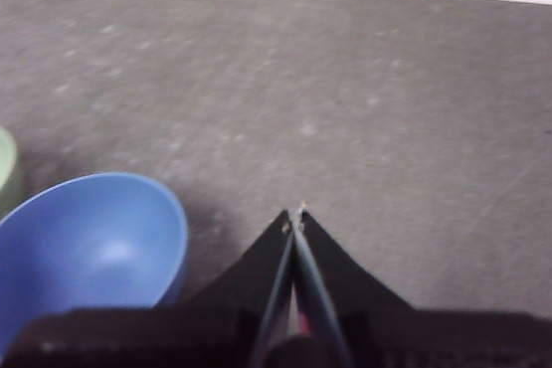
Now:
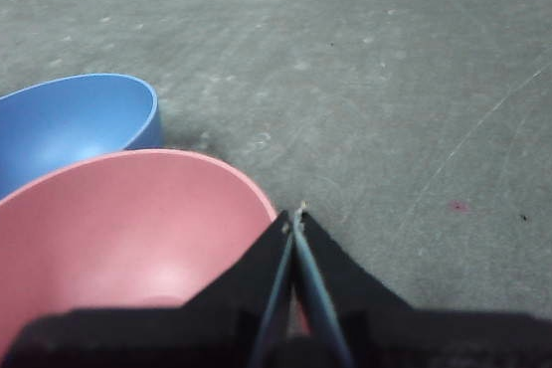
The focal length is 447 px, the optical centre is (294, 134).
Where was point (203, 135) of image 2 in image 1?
[216, 216]
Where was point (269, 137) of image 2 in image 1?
hidden
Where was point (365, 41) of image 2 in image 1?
[370, 103]
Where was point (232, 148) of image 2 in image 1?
[244, 237]
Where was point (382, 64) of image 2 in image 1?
[386, 139]
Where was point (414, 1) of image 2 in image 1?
[420, 51]
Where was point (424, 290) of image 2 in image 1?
out of view
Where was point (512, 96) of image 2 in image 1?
[502, 203]
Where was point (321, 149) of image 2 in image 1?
hidden
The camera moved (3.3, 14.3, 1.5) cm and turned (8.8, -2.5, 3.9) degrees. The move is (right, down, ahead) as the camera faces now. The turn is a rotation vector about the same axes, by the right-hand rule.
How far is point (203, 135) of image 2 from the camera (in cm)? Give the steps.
In image 1: (216, 216)
Lens distortion: small
Corrected for the turn = (216, 216) rotated by (-8.8, 2.5, -3.9) degrees = (241, 294)
Disparity in y = 294 - 135 = 159 px
Pixels from centre = 294 - 134 = 160 px
Depth = (focal length × move down - pixels from centre × move ahead) / disparity = (447 × 14.3 - 160 × 1.5) / 159 = (6392.1 - 240) / 159 = 6152.1 / 159 = 38.7 cm
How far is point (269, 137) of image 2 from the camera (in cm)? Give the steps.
In image 1: hidden, so can't triangulate
Estimated depth ≈ 37.6 cm
